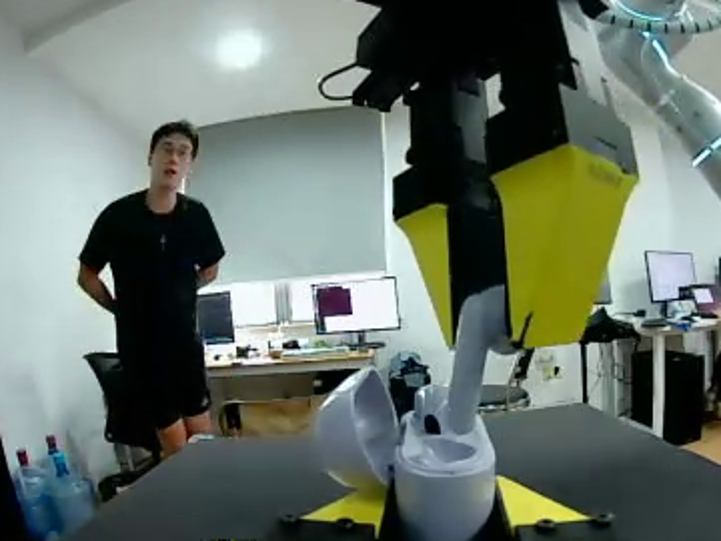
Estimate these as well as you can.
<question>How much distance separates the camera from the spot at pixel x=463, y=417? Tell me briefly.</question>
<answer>0.3 feet.</answer>
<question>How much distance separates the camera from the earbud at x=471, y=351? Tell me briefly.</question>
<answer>0.3 feet.</answer>
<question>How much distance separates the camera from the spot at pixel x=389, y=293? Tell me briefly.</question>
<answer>8.8 feet.</answer>
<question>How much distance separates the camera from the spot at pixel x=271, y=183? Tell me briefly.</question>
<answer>10.1 feet.</answer>
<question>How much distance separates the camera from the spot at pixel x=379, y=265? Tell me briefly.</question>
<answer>9.7 feet.</answer>
